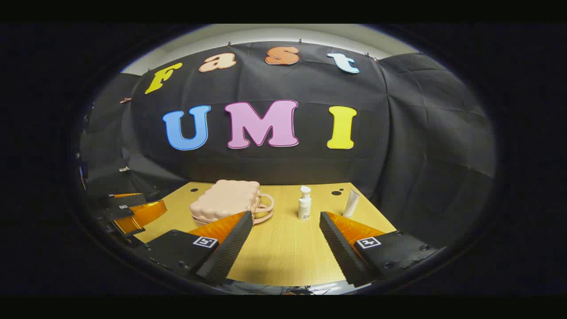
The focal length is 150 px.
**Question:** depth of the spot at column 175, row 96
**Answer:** 54.6 centimeters

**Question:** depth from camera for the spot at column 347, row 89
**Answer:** 63.9 centimeters

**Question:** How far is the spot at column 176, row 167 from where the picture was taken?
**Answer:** 71.6 centimeters

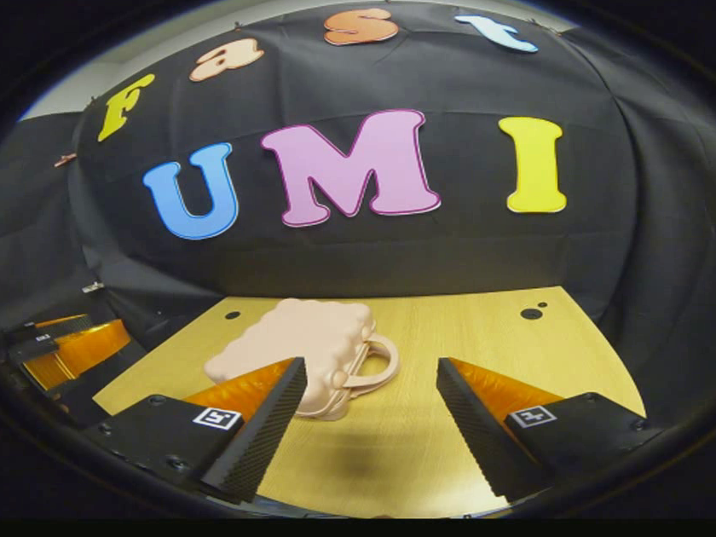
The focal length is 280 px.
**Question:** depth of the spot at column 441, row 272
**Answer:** 66.2 centimeters

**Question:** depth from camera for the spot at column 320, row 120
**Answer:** 51.0 centimeters

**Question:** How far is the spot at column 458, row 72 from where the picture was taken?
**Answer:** 41.6 centimeters

